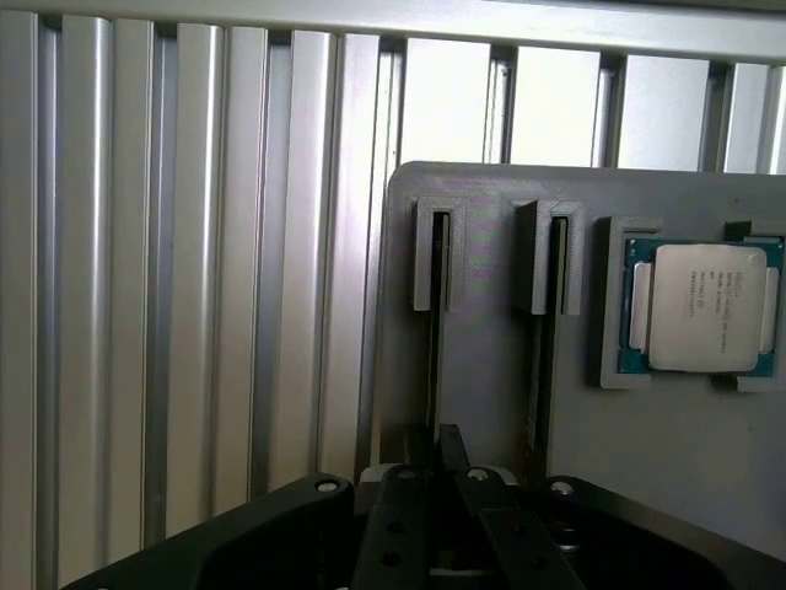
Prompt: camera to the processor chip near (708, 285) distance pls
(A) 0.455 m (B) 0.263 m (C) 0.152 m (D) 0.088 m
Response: C

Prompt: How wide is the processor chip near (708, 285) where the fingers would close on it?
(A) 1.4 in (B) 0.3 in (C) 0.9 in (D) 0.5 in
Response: A

